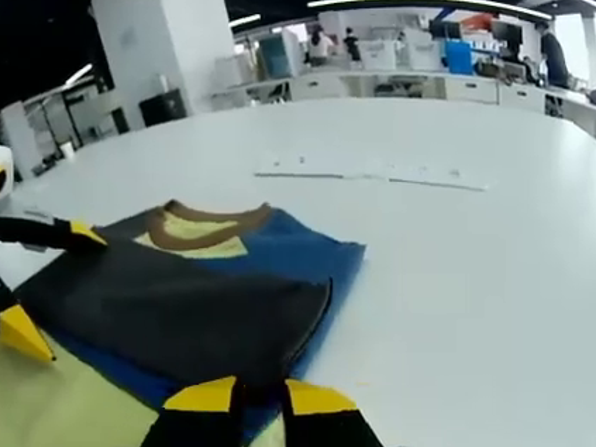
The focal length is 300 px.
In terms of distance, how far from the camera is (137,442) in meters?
0.105

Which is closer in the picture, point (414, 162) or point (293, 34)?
point (414, 162)

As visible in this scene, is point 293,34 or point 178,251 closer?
point 178,251

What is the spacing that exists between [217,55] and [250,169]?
302.2 cm

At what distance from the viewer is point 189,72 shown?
2.480m

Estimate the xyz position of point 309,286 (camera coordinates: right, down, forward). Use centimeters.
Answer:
(0.7, 3.8, 17.8)

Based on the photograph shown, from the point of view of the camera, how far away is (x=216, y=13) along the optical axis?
2.637 meters

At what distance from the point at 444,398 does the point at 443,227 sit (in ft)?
0.502

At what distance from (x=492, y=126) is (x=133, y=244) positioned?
2.121 ft

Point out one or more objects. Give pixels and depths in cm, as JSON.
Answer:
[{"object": "white table", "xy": [492, 264], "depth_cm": 18.7}]

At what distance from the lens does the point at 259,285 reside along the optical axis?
19.1cm

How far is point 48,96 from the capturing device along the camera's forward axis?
4.516 metres

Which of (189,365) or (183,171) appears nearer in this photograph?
(189,365)

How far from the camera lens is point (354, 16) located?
5.448 meters

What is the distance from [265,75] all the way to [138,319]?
8.107 ft

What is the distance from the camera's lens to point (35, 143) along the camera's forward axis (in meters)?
4.477

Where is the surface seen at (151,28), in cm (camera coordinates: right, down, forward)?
(-131.7, -193.6, 218.3)

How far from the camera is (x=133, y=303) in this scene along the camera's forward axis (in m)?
0.195
